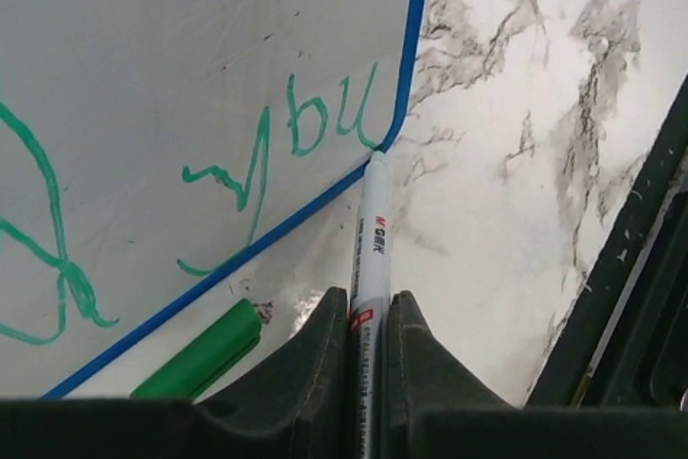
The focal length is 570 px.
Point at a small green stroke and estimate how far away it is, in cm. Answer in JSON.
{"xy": [71, 279], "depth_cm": 12.4}
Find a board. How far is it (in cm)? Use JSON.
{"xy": [172, 57], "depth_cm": 10.5}
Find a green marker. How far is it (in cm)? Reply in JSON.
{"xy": [234, 334], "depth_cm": 17.2}
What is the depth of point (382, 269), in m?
0.14
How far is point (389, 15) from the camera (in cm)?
15.2
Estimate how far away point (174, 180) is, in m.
0.13
